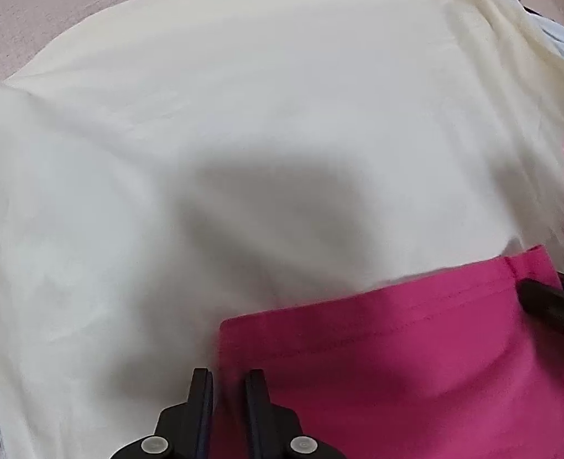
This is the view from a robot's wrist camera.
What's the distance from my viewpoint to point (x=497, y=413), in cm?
10.2 cm

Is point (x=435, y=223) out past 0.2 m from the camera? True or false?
false

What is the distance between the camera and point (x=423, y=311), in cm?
12.0 cm

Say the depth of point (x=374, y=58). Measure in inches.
8.2 in

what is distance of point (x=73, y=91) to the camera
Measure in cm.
16.7 cm

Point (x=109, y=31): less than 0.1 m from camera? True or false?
false

